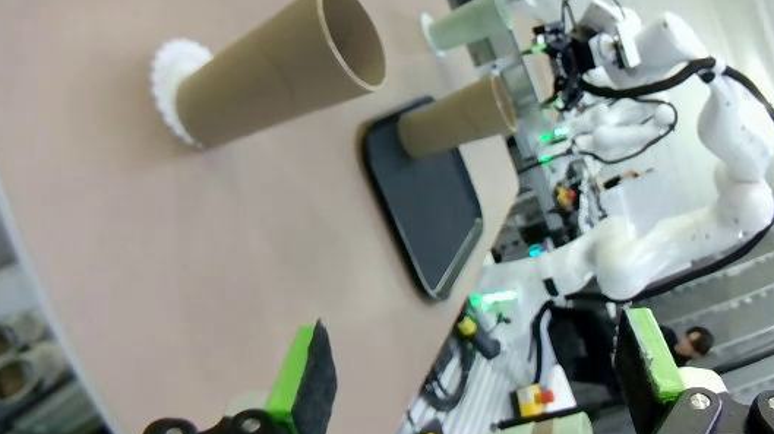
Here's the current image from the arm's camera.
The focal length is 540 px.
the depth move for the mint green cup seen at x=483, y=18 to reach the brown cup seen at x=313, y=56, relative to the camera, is closer
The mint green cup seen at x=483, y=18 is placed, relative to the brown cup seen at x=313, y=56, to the right in this shot.
